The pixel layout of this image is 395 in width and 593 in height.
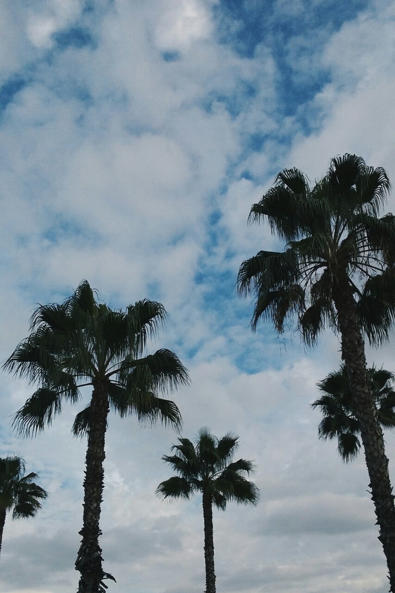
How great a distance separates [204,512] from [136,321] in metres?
12.1

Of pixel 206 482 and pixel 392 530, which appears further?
pixel 206 482

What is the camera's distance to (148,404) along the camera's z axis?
47.0 ft

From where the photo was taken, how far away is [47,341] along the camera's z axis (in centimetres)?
1405

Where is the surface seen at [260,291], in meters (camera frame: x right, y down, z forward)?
(1.54, -0.13, 13.12)

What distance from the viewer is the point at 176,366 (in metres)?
14.8

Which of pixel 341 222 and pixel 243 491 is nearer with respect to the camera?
pixel 341 222

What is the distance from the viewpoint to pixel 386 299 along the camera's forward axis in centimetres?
1307

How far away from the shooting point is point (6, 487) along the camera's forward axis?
26031 millimetres

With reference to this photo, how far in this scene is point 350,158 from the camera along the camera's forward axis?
42.0 feet

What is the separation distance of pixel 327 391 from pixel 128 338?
1180 centimetres

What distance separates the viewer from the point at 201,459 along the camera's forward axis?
23.6 m

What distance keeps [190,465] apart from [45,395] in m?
10.8

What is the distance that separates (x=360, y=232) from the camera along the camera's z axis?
40.8 ft

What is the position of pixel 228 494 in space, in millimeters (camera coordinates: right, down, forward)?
(1321, 8538, 23062)

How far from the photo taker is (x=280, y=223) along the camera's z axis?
13.3 metres

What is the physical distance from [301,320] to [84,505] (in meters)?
7.14

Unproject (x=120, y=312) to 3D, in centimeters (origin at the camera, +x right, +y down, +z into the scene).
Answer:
(-205, 41, 1422)

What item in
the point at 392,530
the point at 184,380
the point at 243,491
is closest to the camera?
the point at 392,530

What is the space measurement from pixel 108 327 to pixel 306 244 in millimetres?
5487

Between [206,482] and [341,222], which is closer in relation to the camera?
[341,222]

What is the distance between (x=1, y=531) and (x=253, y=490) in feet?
38.7

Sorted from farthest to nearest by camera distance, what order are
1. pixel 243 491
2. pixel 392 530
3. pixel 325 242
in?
pixel 243 491 > pixel 325 242 > pixel 392 530
